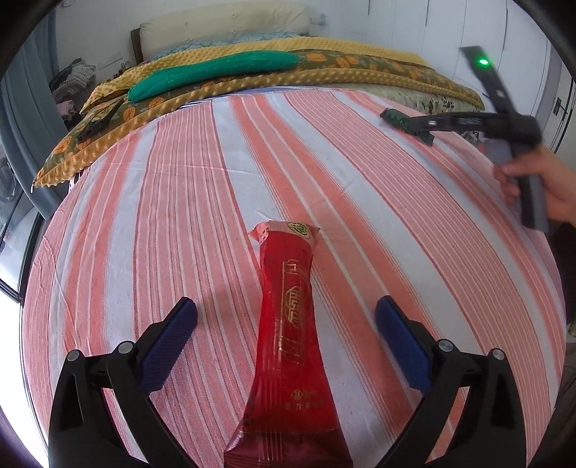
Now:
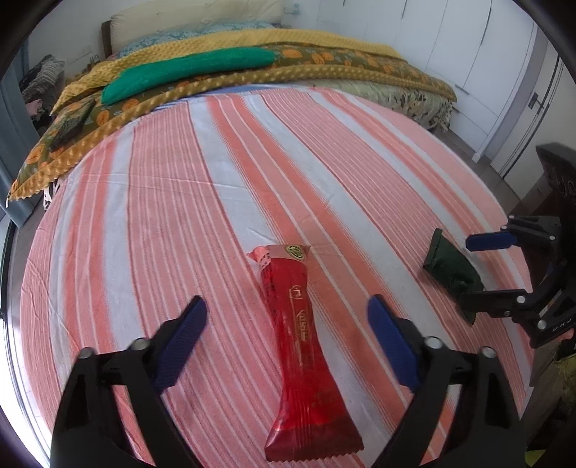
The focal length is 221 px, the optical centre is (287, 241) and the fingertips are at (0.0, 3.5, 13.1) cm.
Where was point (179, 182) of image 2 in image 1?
[193, 168]
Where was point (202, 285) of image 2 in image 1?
[200, 264]
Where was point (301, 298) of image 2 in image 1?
[296, 273]
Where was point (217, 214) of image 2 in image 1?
[226, 197]
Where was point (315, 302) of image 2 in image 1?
[321, 290]
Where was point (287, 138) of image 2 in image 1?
[306, 130]
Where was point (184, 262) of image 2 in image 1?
[185, 241]
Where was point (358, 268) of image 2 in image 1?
[374, 257]
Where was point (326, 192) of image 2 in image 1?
[343, 180]
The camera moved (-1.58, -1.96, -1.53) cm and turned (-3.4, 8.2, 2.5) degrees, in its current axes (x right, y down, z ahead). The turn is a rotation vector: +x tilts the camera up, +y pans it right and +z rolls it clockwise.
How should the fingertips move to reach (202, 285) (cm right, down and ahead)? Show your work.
Same point in image 1: (200, 264)
Lens distortion: small
Without the rotation = (200, 264) rotated by (3.4, -8.2, -2.5) degrees = (162, 257)
Shift in x = 162 - 202 = -40 px
Pixels from centre = 162 - 287 = -125 px
Depth = (focal length · move right - pixels from centre · move ahead) / shift = (221 · (-1.58) - (-125) · (-1.53)) / (-40) = (-349.18 - 191.25) / (-40) = -540.43 / (-40) = 13.5 cm
Right of the camera ≈ -5.5 cm
Down from the camera ≈ 2.9 cm
Offset = (right, down, depth) - fingertips = (-5.5, 2.9, 13.5) - (0.0, 3.5, 13.1) = (-5.5, -0.6, 0.4) cm
Between the fingers? no
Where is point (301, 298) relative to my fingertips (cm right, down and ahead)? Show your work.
Same point in image 1: (296, 273)
Lens distortion: small
Without the rotation = (296, 273) rotated by (3.4, -8.2, -2.5) degrees = (265, 260)
Shift in y = 260 - 298 = -38 px
Pixels from centre = 260 - 241 = 19 px
Depth = (focal length · move down - pixels from centre · move ahead) / shift = (221 · (-1.96) - 19 · (-1.53)) / (-38) = (-433.16 - (-29.07)) / (-38) = -404.09 / (-38) = 10.6 cm
Right of the camera = (x - centre x) · depth / focal length = (301 - 287) · 10.6 / 221 = 0.7 cm
Down from the camera = (y - centre y) · depth / focal length = (298 - 241) · 10.6 / 221 = 2.7 cm
Offset = (right, down, depth) - fingertips = (0.7, 2.7, 10.6) - (0.0, 3.5, 13.1) = (0.7, -0.8, -2.5) cm
Between the fingers? maybe
